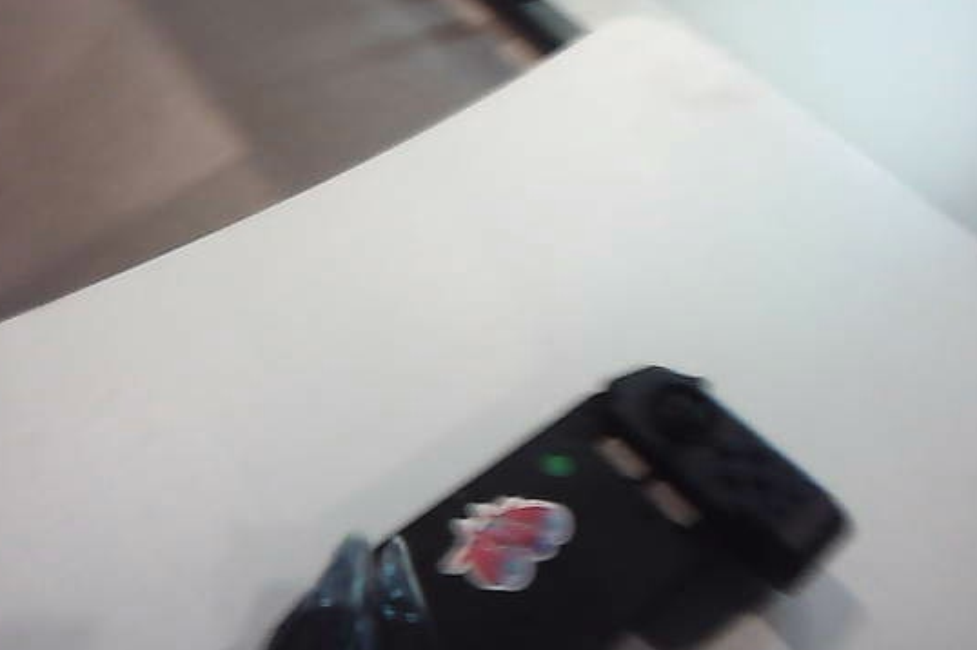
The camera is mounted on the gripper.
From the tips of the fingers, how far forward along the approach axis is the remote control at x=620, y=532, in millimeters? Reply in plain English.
Projected onto the approach axis, the distance from the fingertips to the remote control at x=620, y=532 comes to 163 millimeters.

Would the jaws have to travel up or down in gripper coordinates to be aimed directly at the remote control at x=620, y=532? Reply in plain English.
To aim directly at the remote control at x=620, y=532, the end effector must shift, in its own frame, down.

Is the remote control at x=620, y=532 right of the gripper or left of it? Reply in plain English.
With respect to the fingers, the remote control at x=620, y=532 is located on the right.

